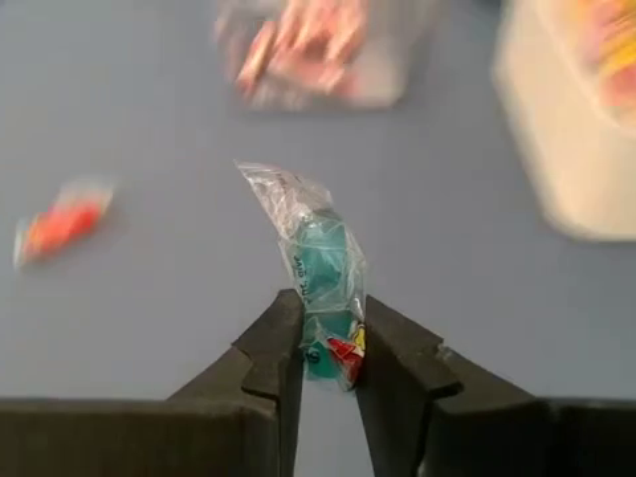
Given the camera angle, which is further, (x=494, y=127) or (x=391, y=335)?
(x=494, y=127)

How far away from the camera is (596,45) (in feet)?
0.985

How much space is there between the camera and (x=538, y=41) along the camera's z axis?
260mm

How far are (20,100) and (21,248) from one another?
0.595ft

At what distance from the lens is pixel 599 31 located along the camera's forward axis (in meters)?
0.300

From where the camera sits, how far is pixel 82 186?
294 millimetres

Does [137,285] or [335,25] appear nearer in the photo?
[137,285]

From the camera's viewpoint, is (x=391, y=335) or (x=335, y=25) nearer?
(x=391, y=335)

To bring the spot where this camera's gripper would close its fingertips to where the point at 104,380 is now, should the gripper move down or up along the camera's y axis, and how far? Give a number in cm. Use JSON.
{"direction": "down", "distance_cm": 5.3}

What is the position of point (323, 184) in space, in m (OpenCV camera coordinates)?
(0.003, -0.035, 0.283)

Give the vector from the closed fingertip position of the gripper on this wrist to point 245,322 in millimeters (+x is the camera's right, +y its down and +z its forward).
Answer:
(-40, 25, 118)

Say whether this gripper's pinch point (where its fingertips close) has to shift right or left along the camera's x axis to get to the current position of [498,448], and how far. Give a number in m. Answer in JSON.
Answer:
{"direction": "right", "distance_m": 0.016}

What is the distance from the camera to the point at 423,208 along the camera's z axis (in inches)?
10.54

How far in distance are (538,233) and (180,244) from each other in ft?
0.688

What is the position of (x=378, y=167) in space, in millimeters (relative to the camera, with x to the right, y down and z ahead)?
(39, -47, 289)

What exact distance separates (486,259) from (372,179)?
86 millimetres

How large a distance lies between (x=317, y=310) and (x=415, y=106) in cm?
26.4

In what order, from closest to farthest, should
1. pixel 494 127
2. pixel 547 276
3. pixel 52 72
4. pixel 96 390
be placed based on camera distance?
pixel 96 390, pixel 547 276, pixel 494 127, pixel 52 72

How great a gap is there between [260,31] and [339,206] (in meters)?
0.206

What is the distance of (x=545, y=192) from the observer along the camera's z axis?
0.265 meters

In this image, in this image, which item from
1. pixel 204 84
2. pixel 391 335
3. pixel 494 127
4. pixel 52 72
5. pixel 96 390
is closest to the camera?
pixel 391 335

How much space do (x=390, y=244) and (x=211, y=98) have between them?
0.196 m

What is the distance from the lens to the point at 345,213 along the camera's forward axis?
26.8 centimetres

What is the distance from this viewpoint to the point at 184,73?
368 millimetres

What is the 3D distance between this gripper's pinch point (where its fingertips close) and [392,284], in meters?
0.134

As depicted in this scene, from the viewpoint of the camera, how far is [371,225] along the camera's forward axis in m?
0.262

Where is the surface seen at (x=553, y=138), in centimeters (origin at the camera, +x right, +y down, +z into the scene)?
(13.1, -5.6, 25.0)
